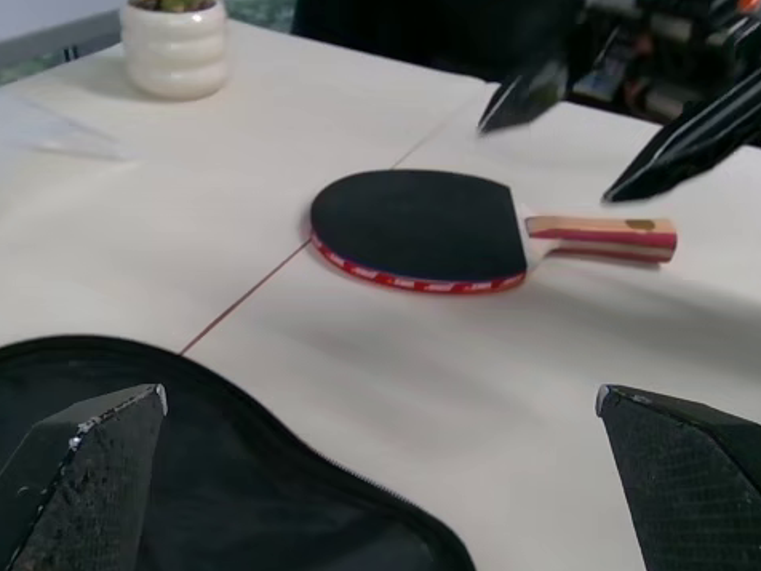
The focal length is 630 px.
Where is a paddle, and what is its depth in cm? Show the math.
Position in the image: (419, 227)
Edges: (310, 222), (673, 250)
Size in the image = √((673 − 310)² + (250 − 222)²) = 364 px
Physical size ≈ 24.1 cm
Depth = focal length × physical size ÷ size in the image = 630 × 24.1 ÷ 364 = 41.7 cm
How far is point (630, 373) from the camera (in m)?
0.342
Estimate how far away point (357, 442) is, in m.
0.291
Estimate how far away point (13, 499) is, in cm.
6.5
